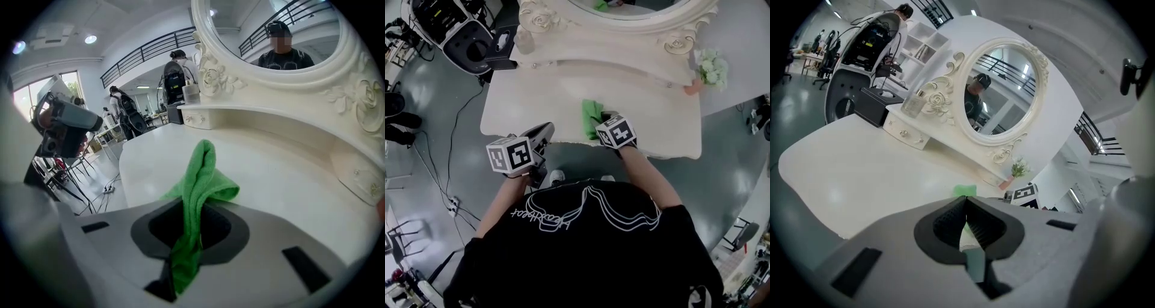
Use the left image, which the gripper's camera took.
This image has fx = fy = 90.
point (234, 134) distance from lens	0.26 metres
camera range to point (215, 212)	0.07 metres
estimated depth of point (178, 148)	0.25 metres
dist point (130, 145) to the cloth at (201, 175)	0.38 metres
